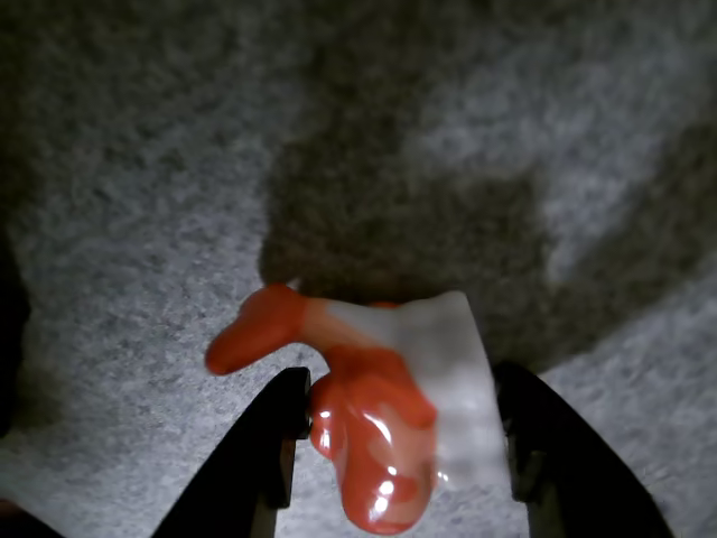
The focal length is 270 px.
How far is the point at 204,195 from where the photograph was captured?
0.085 metres

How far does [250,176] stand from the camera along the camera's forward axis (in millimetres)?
82

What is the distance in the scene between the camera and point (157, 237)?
9.1cm

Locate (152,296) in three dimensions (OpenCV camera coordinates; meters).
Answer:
(-0.073, 0.010, 0.101)

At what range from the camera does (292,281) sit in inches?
3.82

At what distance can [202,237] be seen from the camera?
0.299 feet

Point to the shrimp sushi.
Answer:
(381,436)

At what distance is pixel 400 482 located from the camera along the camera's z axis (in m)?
0.075

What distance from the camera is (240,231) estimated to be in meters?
0.090

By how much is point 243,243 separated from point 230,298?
2.4 cm

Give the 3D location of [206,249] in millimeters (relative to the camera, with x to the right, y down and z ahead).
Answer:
(-49, -7, 93)

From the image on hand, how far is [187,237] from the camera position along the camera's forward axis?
3.58 inches
